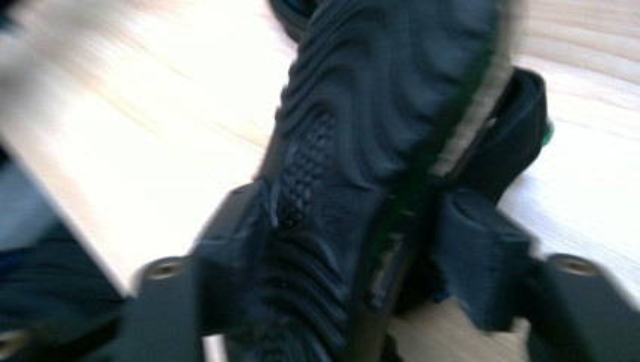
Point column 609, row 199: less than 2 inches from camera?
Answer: No.
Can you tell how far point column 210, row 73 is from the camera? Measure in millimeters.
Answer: 254 millimeters.
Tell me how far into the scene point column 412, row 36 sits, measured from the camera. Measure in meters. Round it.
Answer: 0.08 meters.
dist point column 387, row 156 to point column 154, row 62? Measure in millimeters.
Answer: 279 millimeters.
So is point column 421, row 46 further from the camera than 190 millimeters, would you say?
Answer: No.
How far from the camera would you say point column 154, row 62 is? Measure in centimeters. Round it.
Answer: 28 centimeters.
